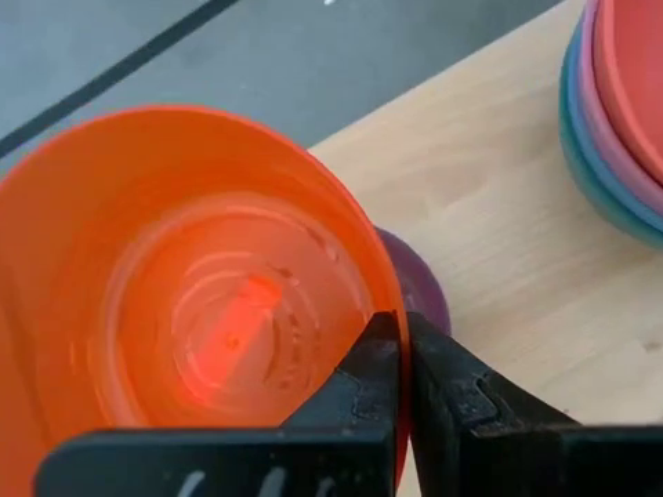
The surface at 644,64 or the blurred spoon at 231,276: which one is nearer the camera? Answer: not in frame
Find a small orange bowl and give the pixel. Answer: 154,318
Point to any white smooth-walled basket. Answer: can't see any white smooth-walled basket
